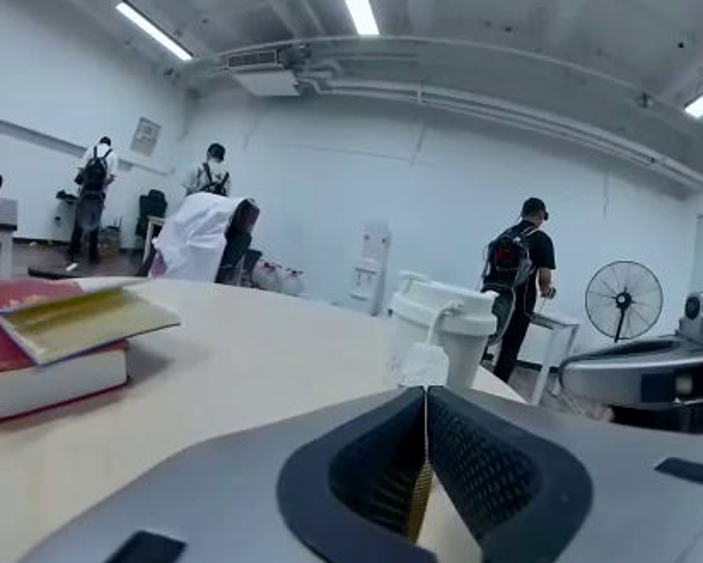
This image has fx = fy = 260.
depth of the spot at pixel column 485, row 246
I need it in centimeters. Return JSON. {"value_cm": 264.1}
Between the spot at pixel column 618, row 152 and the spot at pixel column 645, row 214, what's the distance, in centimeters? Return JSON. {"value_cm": 98.1}
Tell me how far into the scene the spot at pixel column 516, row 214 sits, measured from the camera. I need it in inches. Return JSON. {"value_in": 98.7}
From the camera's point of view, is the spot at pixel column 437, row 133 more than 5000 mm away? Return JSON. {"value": false}
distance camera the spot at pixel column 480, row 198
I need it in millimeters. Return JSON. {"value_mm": 2662}
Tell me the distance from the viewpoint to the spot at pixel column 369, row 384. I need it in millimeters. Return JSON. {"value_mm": 421}
